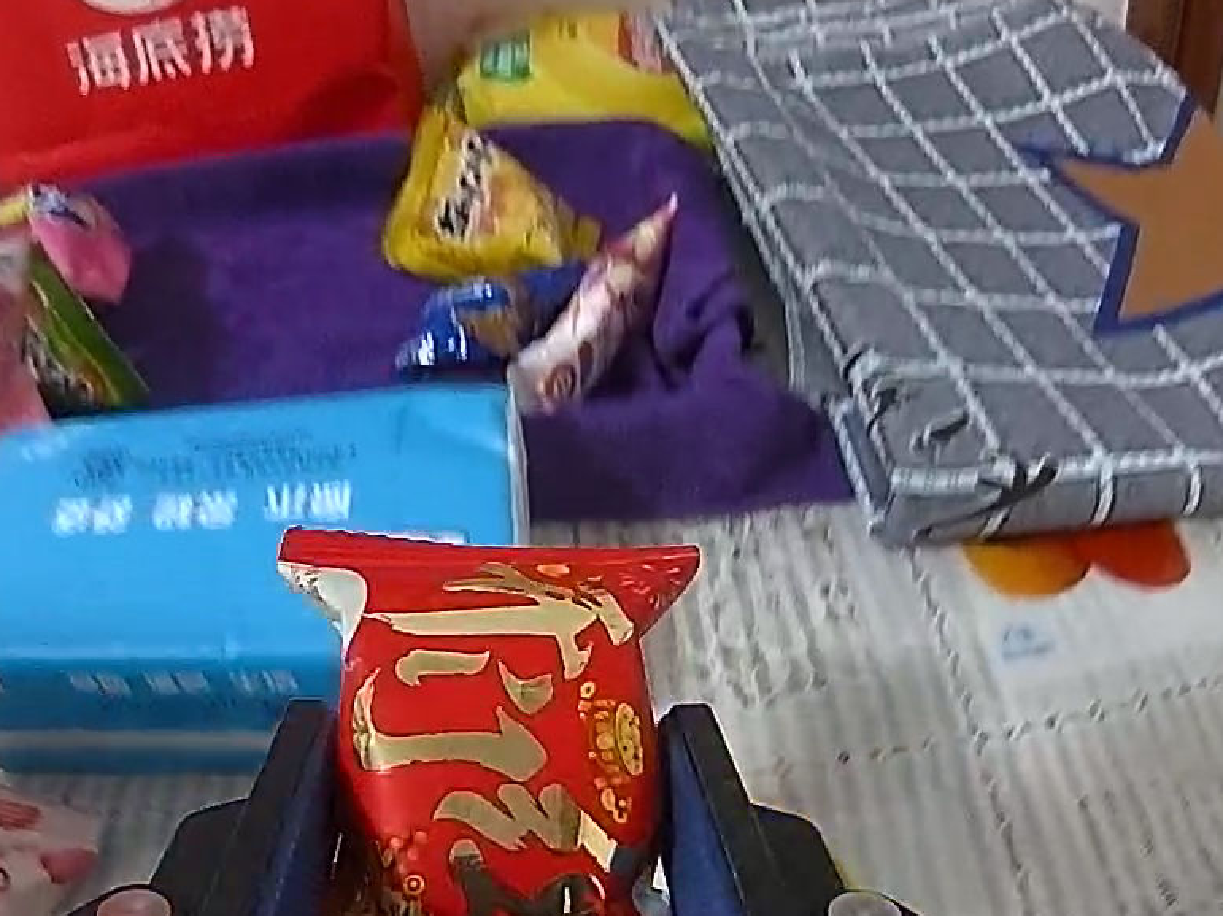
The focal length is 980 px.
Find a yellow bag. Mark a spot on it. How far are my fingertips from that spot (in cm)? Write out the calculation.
Where the fingertips would meet: at (508, 750), depth: about 12.9 cm
Yellow bag: at (466, 213), depth: about 36.3 cm
Ahead = object depth - fingertip depth = 36.3 - 12.9 = 23.4 cm
Right of the fingertips: about -1.4 cm
Down from the fingertips: about -13.8 cm
Distance = sqrt(ahead^2 + right^2 + down^2) = sqrt(23.4^2 + (-1.4)^2 + (-13.8)^2) = 27.2 cm
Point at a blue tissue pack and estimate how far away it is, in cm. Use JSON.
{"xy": [113, 621], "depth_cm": 21.0}
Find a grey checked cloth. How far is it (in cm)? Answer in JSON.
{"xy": [880, 119], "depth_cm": 40.6}
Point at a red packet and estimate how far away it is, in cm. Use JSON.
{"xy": [501, 778], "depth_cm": 9.9}
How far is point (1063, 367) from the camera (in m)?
0.289
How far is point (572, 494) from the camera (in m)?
0.288
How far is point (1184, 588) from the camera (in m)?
0.249
